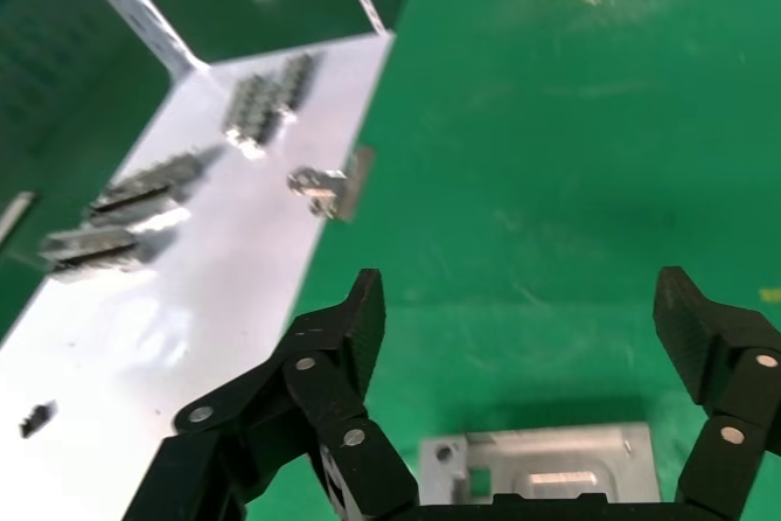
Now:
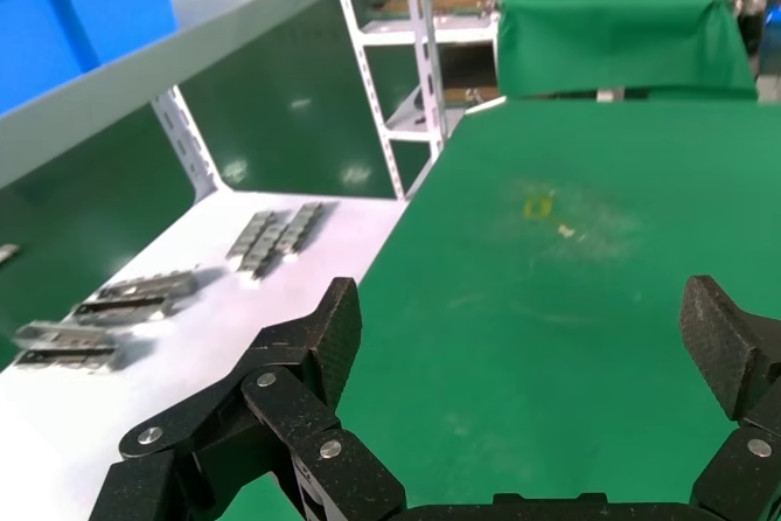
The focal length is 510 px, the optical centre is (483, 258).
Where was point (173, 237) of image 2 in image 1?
[162, 126]
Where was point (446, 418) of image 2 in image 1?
[496, 217]
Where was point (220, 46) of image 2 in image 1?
out of view
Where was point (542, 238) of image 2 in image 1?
[564, 10]
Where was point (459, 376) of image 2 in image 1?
[501, 174]
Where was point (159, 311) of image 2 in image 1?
[170, 199]
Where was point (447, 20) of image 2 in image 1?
out of view
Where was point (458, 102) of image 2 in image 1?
out of view
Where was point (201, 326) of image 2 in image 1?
[216, 204]
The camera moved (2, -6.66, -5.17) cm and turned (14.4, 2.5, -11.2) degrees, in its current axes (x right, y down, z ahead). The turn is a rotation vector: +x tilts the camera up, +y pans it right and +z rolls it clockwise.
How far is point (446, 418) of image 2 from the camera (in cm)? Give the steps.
In image 1: (496, 217)
Lens distortion: small
Without the rotation = (496, 217) rotated by (-14.4, -2.5, 11.2) degrees = (469, 346)
Parallax in y = 346 - 418 = -72 px
Pixels from centre = 346 - 258 = 88 px
Depth = (focal length · move down - pixels from centre · move ahead) / parallax = (510 · (-6.66) - 88 · (-5.17)) / (-72) = (-3396.6 - (-454.96)) / (-72) = -2941.64 / (-72) = 40.9 cm
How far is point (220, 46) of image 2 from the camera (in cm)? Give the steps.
In image 1: out of view, so can't triangulate
Estimated depth ≈ 31.6 cm
